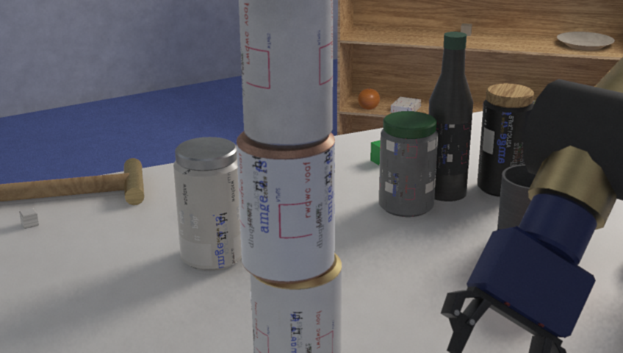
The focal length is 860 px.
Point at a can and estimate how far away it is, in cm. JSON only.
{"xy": [286, 209], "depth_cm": 62.8}
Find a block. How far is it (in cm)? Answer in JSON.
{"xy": [29, 218], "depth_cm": 113.4}
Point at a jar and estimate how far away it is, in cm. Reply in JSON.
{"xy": [408, 163], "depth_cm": 112.3}
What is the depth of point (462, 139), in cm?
117.1
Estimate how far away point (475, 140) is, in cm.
141.6
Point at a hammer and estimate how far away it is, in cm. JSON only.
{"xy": [81, 185], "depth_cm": 121.9}
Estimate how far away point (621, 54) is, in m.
2.614
